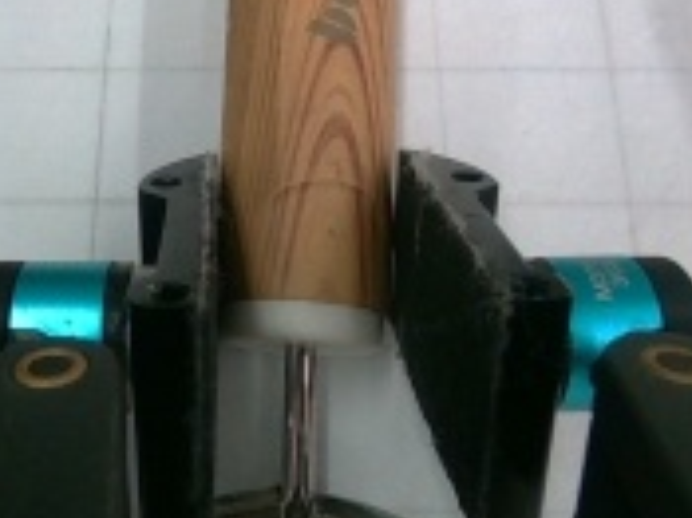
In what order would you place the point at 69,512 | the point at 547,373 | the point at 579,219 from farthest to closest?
the point at 579,219
the point at 547,373
the point at 69,512

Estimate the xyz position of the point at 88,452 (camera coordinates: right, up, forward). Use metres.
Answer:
(-0.017, -0.013, 0.057)

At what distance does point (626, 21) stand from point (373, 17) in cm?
4.4

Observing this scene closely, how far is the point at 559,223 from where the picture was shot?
0.395 ft

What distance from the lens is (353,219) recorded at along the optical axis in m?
0.091

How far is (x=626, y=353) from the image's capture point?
0.072 metres

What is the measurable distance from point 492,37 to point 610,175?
0.084 feet

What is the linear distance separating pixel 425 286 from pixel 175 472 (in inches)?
1.20

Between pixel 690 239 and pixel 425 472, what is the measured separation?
0.156 feet

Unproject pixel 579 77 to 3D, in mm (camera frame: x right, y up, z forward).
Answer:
(33, 26, 127)

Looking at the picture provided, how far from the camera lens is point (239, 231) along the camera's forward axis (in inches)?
3.62

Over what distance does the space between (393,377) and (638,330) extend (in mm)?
41

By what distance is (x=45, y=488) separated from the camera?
54 millimetres

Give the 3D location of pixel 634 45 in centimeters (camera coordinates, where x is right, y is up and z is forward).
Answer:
(4.1, 3.1, 12.9)

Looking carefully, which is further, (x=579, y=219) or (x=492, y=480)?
(x=579, y=219)

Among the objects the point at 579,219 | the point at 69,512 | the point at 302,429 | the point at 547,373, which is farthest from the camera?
the point at 579,219

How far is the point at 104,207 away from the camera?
0.377 feet

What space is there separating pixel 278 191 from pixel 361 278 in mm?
13

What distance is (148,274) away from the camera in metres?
0.074

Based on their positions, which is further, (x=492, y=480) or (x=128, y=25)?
(x=128, y=25)

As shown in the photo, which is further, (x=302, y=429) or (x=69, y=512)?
(x=302, y=429)

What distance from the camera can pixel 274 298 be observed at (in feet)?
0.294

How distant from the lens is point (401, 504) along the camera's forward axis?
0.105m
